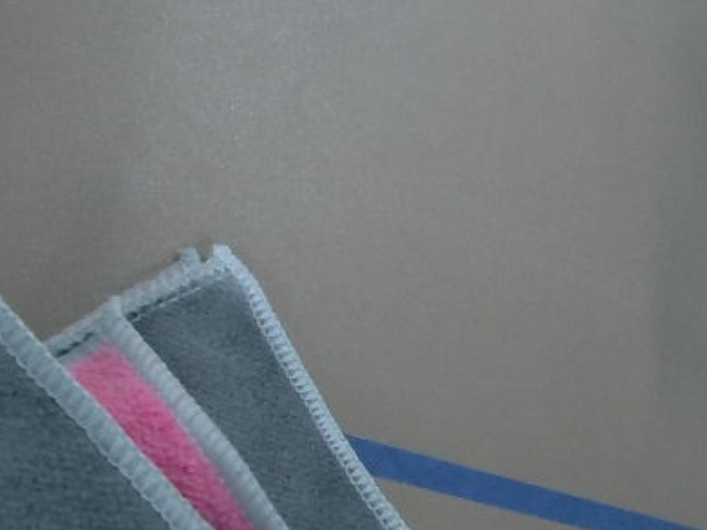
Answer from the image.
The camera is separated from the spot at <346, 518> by 239 millimeters.
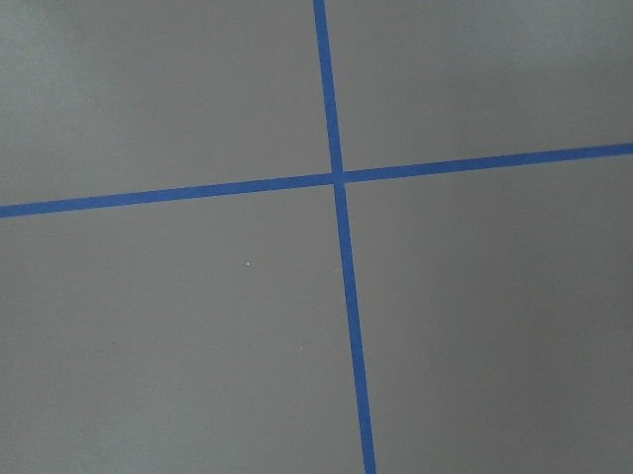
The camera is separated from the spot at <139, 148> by 402 millimeters.
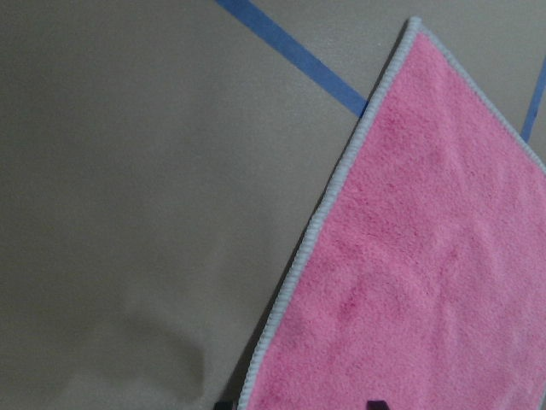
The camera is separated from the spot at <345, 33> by 195 millimeters.
